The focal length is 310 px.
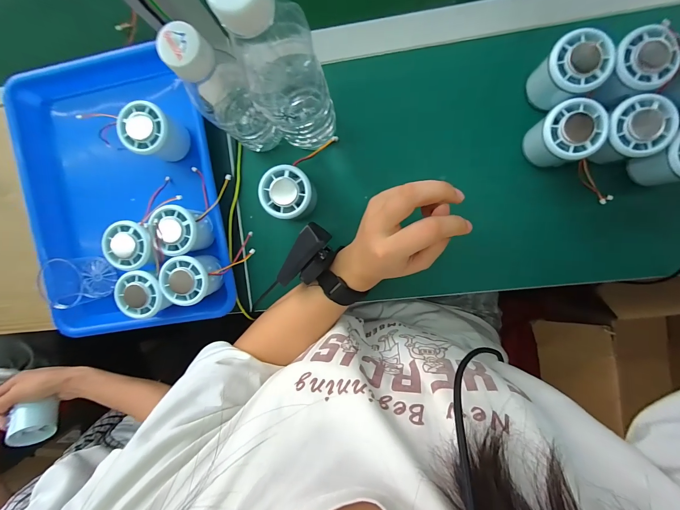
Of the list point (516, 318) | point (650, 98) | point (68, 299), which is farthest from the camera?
point (516, 318)

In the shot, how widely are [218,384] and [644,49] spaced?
1.697ft

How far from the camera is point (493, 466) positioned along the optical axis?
182mm

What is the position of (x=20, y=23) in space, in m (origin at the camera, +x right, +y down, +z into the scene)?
(-0.615, -0.446, 0.589)

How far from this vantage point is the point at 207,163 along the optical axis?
363 mm

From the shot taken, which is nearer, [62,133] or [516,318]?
[62,133]

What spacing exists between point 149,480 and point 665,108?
529 mm

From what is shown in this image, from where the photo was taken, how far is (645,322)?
0.41 meters

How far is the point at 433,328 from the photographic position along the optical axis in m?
0.45

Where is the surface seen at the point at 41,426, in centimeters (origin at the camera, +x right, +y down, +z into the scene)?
(-42.3, 24.2, 43.3)

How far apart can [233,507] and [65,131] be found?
0.51 meters

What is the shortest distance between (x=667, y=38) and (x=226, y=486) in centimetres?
52.5

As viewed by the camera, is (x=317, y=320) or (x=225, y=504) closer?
(x=225, y=504)

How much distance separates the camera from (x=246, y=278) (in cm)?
39.9

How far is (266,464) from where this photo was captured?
20.8 centimetres

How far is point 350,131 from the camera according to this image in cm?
38.6

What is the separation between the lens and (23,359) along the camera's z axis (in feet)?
2.59

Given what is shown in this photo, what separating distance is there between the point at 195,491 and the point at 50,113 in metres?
0.49

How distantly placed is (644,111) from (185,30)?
15.91 inches

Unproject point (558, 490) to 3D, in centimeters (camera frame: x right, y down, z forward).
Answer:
(11.7, 12.6, 16.4)

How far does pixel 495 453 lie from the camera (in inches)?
7.49

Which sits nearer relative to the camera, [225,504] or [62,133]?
[225,504]

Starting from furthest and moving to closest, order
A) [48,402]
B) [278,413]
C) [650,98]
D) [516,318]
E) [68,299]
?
1. [516,318]
2. [48,402]
3. [68,299]
4. [650,98]
5. [278,413]
